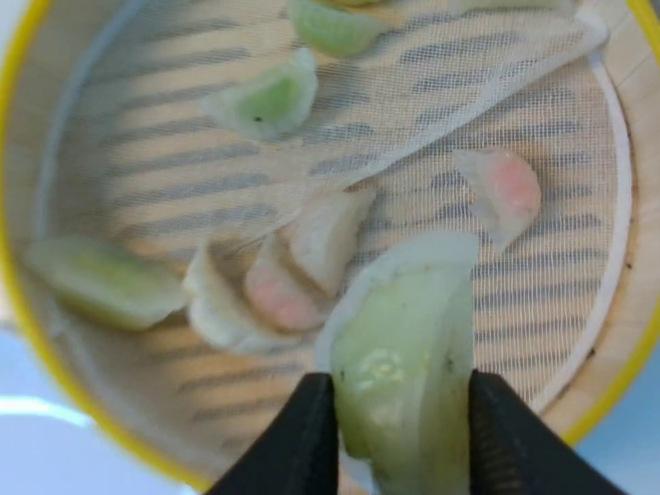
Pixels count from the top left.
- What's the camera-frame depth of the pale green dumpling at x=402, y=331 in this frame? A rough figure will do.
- Its depth is about 11 cm.
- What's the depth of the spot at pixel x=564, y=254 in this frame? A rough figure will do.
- Its depth is about 25 cm.
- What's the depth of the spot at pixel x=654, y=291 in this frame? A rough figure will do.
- Its depth is about 22 cm.
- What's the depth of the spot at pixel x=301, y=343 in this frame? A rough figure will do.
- Its depth is about 26 cm.
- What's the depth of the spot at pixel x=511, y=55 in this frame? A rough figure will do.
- Its depth is about 25 cm.
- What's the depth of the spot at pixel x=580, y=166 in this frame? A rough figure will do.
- Its depth is about 25 cm.
